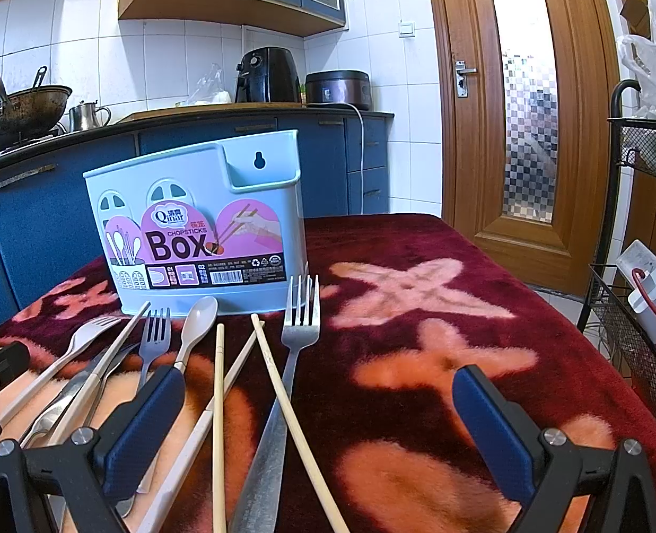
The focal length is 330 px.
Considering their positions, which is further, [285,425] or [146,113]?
[146,113]

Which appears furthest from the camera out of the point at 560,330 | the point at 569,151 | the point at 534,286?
the point at 534,286

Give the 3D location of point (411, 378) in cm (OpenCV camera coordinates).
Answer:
(4.5, 6.0, 16.5)

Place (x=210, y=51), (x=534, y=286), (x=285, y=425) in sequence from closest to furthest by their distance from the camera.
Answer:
1. (x=285, y=425)
2. (x=210, y=51)
3. (x=534, y=286)

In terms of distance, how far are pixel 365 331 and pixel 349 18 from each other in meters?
1.802

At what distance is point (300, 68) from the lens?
1.605m

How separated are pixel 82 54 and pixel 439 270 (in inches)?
52.14

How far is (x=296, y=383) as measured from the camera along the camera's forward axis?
169mm

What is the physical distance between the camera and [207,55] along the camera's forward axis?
1.151m

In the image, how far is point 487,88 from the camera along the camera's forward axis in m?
1.166

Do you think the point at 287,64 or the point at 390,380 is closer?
the point at 390,380

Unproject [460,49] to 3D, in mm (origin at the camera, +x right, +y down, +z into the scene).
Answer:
(611, -992, 1151)

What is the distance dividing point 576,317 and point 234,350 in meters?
1.472

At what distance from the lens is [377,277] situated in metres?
0.301

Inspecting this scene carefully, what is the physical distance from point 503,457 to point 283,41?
1.911m

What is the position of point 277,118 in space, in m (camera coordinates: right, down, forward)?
(-0.157, -0.470, 0.945)

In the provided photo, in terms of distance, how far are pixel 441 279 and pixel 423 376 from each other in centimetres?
14.3

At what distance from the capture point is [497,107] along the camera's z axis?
1.176m

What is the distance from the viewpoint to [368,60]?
1.431 meters

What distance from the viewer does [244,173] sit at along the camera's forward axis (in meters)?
0.273

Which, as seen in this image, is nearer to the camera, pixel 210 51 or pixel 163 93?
pixel 163 93

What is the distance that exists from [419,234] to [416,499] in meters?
0.360

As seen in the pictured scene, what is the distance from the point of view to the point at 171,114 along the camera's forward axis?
646 mm
